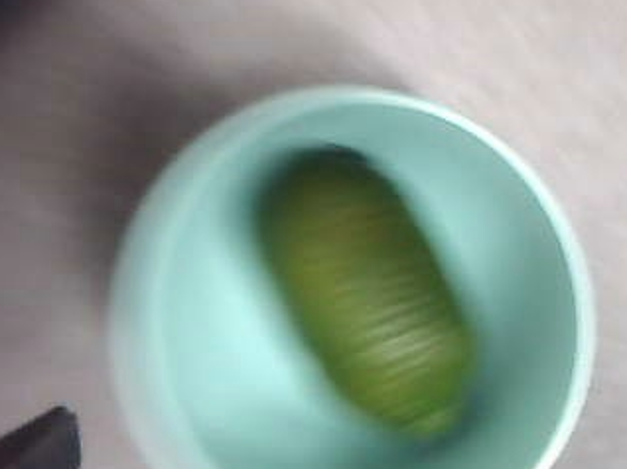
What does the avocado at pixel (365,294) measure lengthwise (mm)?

Roughly 86 millimeters

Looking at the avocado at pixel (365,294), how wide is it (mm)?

Roughly 42 millimeters

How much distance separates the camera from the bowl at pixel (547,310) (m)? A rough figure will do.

Roughly 0.26 meters

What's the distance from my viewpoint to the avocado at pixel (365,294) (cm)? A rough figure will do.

Roughly 24 centimeters

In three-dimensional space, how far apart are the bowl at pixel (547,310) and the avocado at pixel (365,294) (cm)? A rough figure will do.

Roughly 5 centimeters

